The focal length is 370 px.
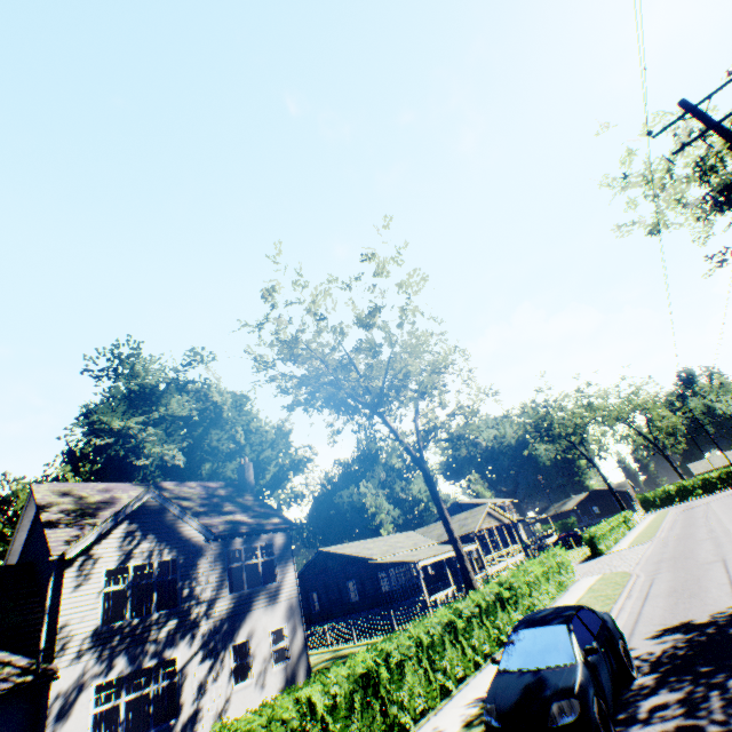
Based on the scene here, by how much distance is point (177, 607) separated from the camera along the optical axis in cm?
1510

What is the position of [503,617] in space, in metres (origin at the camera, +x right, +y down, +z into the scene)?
(5.18, 9.44, 13.77)

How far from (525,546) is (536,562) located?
34862mm

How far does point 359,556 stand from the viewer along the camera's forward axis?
101 feet

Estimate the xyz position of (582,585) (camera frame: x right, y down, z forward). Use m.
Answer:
(11.37, 11.49, 19.20)

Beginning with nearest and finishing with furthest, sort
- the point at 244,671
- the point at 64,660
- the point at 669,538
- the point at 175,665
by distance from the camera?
1. the point at 64,660
2. the point at 175,665
3. the point at 244,671
4. the point at 669,538

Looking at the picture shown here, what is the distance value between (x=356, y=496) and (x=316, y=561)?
33.0m

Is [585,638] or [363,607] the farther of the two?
[363,607]

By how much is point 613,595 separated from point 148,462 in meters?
40.3

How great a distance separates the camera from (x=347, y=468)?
78.1 m

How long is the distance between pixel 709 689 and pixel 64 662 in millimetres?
17521

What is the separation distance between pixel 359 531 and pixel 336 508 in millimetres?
8179

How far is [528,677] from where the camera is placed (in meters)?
6.73

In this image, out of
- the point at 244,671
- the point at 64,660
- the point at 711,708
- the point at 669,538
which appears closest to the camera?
the point at 711,708

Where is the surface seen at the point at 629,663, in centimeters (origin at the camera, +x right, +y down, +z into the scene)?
(590, 667, 820)

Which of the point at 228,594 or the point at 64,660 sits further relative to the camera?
the point at 228,594

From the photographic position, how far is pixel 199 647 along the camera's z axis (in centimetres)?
1491

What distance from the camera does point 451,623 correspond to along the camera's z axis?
37.4 feet

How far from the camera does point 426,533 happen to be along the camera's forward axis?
136ft

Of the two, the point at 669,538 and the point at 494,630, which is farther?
the point at 669,538

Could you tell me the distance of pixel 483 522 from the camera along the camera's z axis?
38.2 m

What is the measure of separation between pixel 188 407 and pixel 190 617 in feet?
111

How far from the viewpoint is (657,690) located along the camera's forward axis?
7.31m
